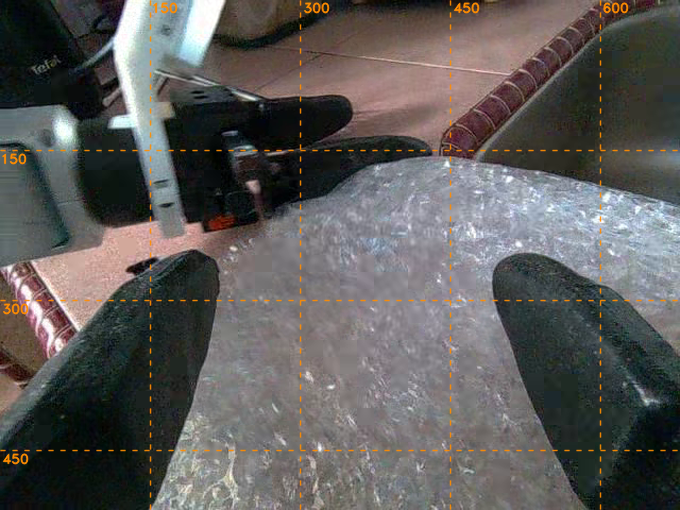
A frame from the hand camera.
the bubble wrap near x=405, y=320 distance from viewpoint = 12.8 centimetres.
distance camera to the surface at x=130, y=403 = 6.0 centimetres.
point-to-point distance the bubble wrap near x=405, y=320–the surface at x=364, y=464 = 4.3 centimetres.
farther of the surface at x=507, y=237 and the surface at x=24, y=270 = The surface at x=24, y=270.
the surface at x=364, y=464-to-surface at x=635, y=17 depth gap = 23.3 centimetres.
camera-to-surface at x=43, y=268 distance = 23.8 centimetres.
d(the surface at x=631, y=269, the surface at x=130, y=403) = 12.3 centimetres.
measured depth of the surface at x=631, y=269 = 11.4 centimetres.
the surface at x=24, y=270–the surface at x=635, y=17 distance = 46.6 centimetres.
